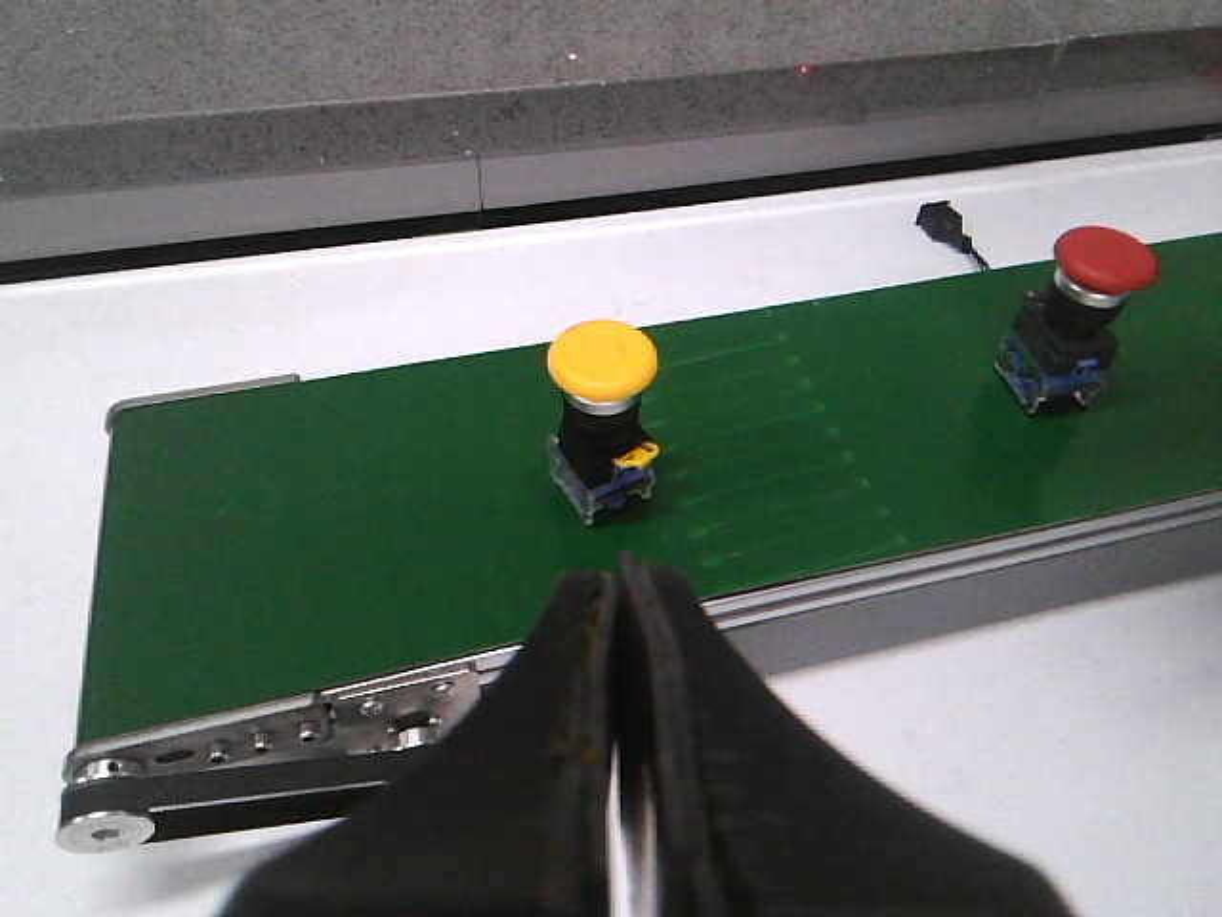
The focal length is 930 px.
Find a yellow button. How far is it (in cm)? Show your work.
Position in the image: (604, 362)
Edge pixels: (548, 362), (657, 362)
Apparent size = 657 − 548 = 109 px
Real size ≈ 3.7 cm
Distance = focal length × real size / apparent size = 930 × 3.7 / 109 = 31.6 cm
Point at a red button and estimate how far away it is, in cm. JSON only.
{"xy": [1100, 258], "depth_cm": 35.7}
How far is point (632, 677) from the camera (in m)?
0.109
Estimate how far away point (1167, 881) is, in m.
0.346
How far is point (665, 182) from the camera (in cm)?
61.3
